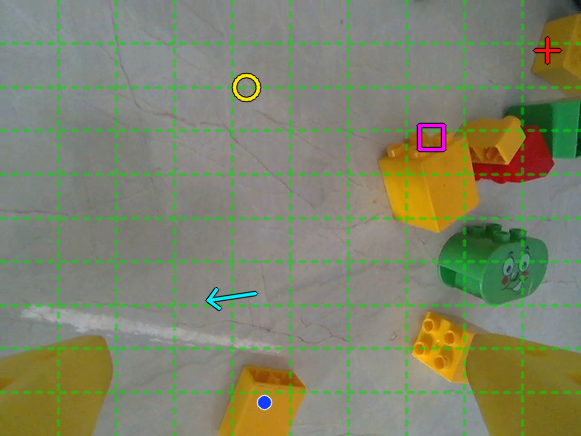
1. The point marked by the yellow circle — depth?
6.1 inches
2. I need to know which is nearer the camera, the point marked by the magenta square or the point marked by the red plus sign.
The point marked by the magenta square
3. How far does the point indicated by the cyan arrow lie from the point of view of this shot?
6.5 inches
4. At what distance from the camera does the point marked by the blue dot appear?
6.8 inches
